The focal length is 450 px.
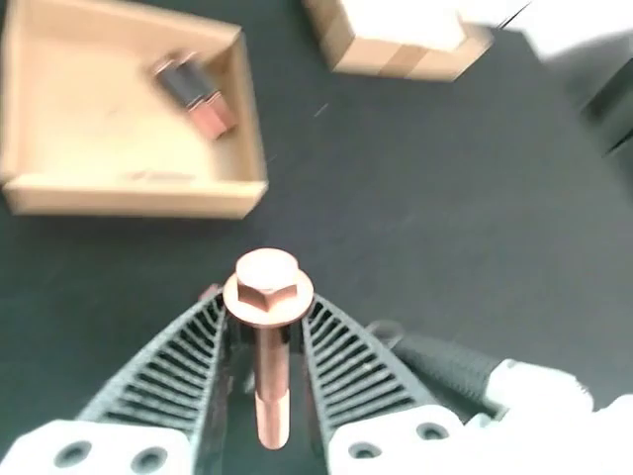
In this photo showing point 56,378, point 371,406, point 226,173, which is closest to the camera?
point 371,406

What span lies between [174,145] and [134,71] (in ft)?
0.244

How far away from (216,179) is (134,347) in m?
0.139

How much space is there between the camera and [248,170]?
0.357 meters

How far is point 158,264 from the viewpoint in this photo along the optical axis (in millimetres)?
314

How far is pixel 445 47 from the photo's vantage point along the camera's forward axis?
20.04 inches

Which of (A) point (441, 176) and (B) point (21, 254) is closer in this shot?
(B) point (21, 254)

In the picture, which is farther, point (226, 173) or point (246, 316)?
point (226, 173)

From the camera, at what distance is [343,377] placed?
0.309ft

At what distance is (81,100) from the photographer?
33.8 centimetres

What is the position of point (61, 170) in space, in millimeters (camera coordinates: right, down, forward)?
(-168, -40, 309)

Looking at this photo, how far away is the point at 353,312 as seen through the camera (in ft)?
1.157

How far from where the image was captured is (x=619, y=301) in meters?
0.483

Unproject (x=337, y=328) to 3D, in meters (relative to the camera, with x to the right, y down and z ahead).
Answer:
(0.007, 0.023, 0.107)

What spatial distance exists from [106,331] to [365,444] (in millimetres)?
249

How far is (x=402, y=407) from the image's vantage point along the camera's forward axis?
3.36 inches

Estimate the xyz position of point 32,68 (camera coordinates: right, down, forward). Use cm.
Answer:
(-20.4, -12.0, 33.5)

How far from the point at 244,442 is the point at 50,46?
33.0 centimetres

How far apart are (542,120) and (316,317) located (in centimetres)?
58.3

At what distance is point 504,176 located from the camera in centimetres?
50.2

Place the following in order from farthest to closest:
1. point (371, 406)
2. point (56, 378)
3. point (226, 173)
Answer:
point (226, 173)
point (56, 378)
point (371, 406)

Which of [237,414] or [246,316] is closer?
[246,316]

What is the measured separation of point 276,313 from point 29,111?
11.71 inches
